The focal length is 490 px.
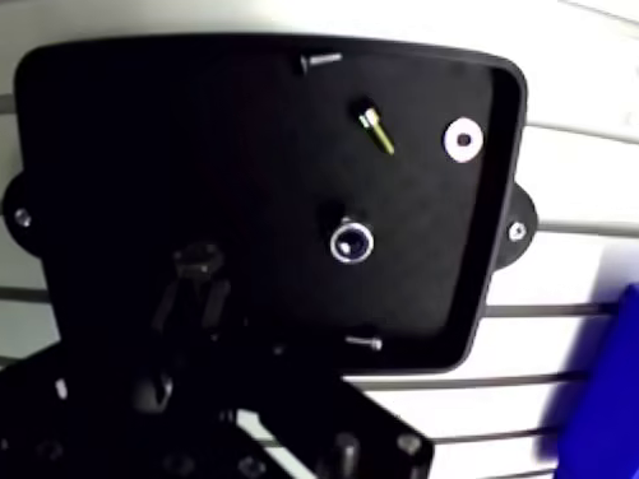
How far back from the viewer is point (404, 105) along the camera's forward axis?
18.6 centimetres

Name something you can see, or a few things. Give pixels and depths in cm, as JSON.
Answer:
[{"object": "small screw", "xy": [375, 131], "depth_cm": 18.4}, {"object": "washer", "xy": [461, 139], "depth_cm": 19.3}]

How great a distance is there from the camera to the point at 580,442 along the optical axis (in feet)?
0.86

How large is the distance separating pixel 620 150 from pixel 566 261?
63mm

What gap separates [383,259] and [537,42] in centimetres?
11.7

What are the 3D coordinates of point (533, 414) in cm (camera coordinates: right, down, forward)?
(13.9, 11.1, 27.7)

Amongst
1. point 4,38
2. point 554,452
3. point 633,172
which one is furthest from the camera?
point 554,452

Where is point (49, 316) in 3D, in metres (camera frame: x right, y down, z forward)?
(-0.142, 0.040, 0.227)

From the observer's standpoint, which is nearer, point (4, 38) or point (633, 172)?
point (4, 38)

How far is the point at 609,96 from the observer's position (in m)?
0.19

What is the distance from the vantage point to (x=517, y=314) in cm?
24.3

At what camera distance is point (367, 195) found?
20.2 cm

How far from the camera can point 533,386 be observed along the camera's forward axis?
26.6 centimetres

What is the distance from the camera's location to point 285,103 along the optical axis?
184mm

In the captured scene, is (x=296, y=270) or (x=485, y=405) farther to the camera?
(x=485, y=405)

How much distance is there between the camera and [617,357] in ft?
0.78

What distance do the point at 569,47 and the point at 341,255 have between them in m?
0.14

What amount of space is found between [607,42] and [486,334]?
0.16 m
